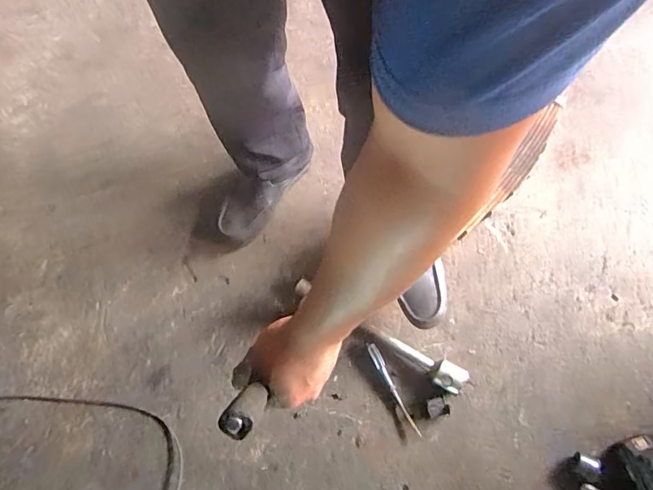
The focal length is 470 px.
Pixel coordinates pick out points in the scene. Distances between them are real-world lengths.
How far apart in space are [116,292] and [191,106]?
0.50 meters

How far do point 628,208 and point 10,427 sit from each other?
145.5 cm

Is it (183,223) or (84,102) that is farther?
(84,102)

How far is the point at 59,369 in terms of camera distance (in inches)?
40.92

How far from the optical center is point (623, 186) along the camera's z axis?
1116 mm

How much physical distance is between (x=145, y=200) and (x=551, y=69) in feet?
3.66

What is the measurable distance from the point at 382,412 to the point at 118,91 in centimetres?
106.3

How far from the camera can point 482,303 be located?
102.1 cm

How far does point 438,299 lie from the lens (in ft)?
2.96

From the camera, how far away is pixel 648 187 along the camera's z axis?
109.6 cm

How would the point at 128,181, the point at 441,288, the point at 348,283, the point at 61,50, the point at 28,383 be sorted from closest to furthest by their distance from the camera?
the point at 348,283
the point at 441,288
the point at 28,383
the point at 128,181
the point at 61,50

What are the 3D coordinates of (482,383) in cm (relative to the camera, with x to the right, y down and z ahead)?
(32.8, 29.1, 96.1)

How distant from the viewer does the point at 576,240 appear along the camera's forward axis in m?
1.06

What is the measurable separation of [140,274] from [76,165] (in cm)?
34.1

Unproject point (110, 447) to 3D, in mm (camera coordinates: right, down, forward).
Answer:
(-433, 409, 976)

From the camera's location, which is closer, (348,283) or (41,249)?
(348,283)

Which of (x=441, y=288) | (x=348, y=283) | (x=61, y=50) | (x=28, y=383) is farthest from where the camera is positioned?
(x=61, y=50)

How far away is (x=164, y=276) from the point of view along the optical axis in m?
1.09

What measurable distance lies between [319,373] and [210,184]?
766 mm

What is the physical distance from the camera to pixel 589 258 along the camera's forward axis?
3.411 ft

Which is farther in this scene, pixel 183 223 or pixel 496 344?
pixel 183 223

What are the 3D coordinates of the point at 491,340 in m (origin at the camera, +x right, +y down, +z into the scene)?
(0.360, 0.209, 0.992)

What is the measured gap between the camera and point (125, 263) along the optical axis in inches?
43.57
